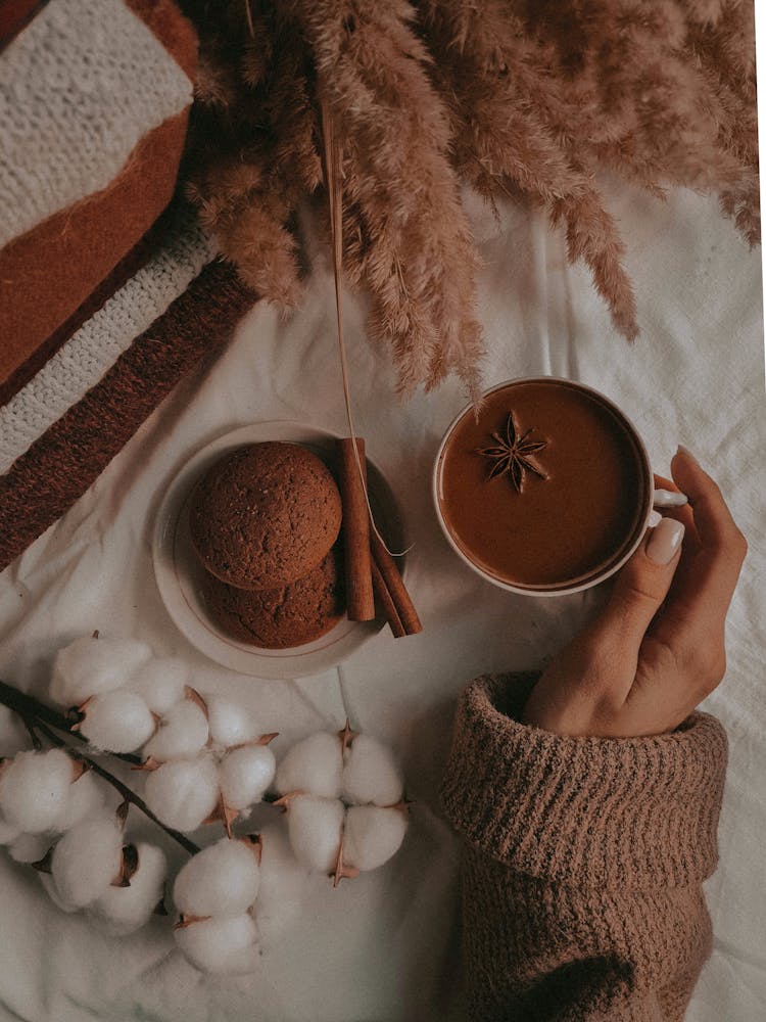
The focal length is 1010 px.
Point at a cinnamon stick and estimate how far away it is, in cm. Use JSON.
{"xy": [356, 532], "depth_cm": 44.1}
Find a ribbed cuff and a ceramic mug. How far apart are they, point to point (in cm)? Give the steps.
Ribbed cuff: pixel (584, 795), depth ≈ 41.9 cm
Ceramic mug: pixel (544, 486), depth ≈ 42.0 cm
Offset in the image plane ≈ 12.9 cm
Depth offset = 42.0 - 41.9 = 0.1 cm
Distance = √(offset in the image plane² + depth offset²) = √(12.9² + 0.1²) = 12.9 cm
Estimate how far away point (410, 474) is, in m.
0.460
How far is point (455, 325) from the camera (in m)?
0.376
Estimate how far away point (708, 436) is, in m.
0.457
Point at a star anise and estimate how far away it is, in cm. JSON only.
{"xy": [514, 455], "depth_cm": 41.9}
